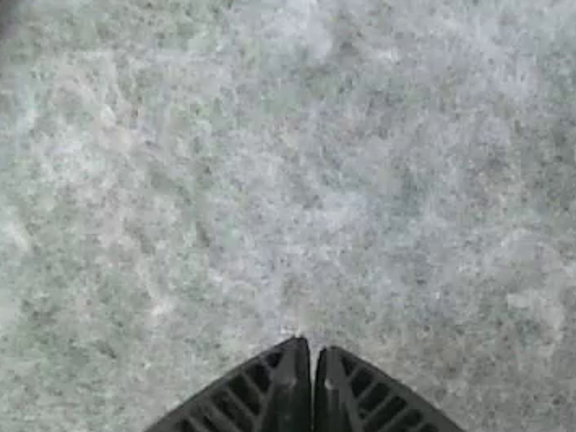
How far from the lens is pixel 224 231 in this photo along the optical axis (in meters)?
0.141

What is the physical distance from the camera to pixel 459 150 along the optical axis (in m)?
0.142

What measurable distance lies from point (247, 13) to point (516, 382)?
89mm

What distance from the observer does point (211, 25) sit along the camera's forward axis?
0.148 m

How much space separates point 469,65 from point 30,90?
0.085 m

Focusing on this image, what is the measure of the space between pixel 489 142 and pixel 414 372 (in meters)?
0.048

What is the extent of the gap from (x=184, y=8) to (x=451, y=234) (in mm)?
68

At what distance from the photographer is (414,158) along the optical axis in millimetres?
142

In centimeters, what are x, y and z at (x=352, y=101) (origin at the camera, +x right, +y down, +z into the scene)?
(1.3, -2.3, 14.4)

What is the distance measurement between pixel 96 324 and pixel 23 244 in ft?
0.066

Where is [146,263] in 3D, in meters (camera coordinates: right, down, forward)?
(-0.026, 0.009, 0.141)

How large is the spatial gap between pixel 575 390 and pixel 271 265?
2.46 inches

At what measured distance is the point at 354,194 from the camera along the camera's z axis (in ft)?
0.464

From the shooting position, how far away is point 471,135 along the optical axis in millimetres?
143

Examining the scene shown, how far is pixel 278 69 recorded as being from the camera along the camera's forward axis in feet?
0.479

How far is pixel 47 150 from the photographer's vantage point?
145 mm

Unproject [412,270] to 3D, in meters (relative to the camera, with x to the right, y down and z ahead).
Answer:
(0.024, 0.010, 0.138)

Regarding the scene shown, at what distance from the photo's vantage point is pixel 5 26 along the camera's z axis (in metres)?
0.150
